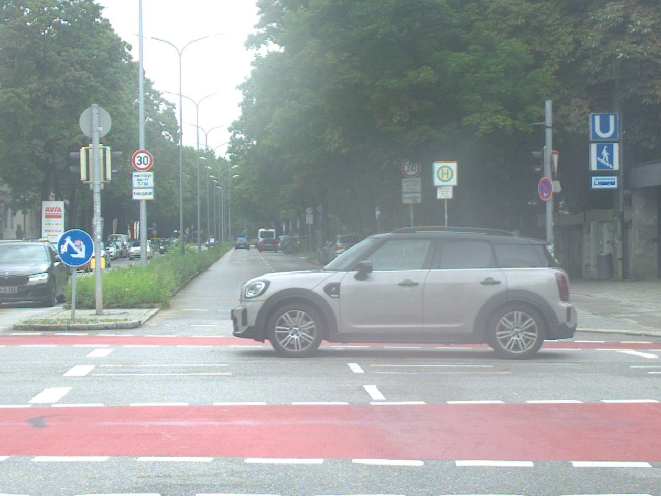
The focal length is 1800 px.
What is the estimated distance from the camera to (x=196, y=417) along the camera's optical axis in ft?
49.0

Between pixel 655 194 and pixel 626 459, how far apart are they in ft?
117

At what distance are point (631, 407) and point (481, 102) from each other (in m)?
30.9

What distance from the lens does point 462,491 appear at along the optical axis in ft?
34.8

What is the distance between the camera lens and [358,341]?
858 inches

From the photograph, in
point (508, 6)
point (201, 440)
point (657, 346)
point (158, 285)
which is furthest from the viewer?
point (508, 6)

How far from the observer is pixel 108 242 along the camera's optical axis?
2896 centimetres

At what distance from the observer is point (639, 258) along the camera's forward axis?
158ft

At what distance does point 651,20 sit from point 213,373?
2869 cm

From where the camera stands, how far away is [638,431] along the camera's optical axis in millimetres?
13963

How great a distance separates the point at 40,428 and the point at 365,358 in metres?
8.07

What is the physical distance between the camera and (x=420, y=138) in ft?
156

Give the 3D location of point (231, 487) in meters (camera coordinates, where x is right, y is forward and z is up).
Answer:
(-0.59, 10.76, -1.43)

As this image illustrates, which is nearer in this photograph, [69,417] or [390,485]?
[390,485]

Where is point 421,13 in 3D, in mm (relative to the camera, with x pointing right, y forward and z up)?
(2320, 45917, 5943)

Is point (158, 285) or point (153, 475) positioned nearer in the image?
point (153, 475)

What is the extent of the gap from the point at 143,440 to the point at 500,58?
34.8m

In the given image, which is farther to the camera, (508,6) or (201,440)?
(508,6)

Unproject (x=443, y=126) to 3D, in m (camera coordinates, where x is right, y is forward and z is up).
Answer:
(2.96, 47.00, 3.15)

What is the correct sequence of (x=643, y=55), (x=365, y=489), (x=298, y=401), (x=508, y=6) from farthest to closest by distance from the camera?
(x=508, y=6), (x=643, y=55), (x=298, y=401), (x=365, y=489)

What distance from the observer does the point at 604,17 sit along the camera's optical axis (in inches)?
1923

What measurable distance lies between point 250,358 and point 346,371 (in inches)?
80.6

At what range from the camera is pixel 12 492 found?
34.8 ft
